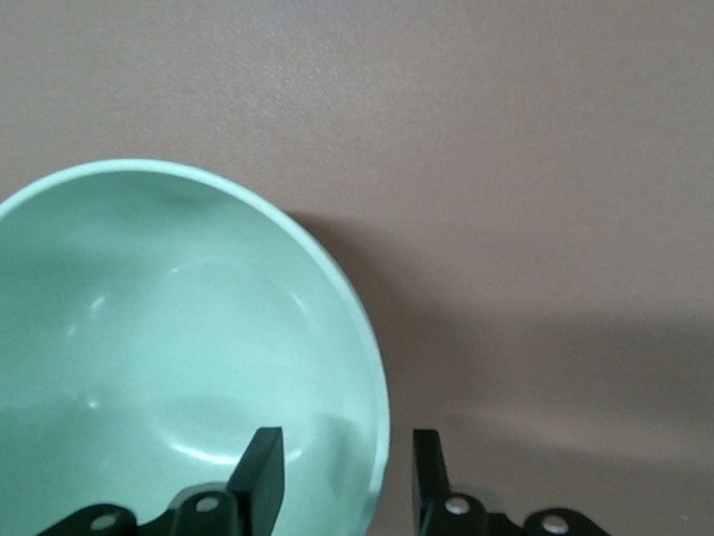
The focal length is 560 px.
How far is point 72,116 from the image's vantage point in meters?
0.21

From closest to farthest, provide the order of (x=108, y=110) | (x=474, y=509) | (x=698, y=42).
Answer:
(x=474, y=509) → (x=698, y=42) → (x=108, y=110)

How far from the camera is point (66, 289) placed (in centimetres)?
17.9

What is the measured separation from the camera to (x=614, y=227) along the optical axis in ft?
0.57

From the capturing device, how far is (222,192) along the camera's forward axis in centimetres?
15.2

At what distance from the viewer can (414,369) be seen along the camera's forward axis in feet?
0.63

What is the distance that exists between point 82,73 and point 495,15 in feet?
0.49

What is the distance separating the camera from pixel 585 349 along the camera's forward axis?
17.9 cm

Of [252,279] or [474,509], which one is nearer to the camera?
[474,509]

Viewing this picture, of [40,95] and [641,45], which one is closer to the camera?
[641,45]

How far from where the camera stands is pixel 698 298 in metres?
0.17

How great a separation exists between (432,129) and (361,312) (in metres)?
0.08

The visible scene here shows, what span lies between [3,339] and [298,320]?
0.09 metres

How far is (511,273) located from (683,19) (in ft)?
0.31

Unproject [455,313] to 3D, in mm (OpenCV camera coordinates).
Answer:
(34, 16, 187)

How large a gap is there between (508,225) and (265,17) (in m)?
0.11

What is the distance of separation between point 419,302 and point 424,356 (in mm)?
19

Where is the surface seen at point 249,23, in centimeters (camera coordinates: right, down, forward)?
(-3.7, -8.5, 19.2)

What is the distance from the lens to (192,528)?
0.11 metres

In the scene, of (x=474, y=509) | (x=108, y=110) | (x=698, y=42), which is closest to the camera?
(x=474, y=509)

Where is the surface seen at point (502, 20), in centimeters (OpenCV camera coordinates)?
(4.7, -8.0, 17.5)

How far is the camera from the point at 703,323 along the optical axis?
17.1 centimetres
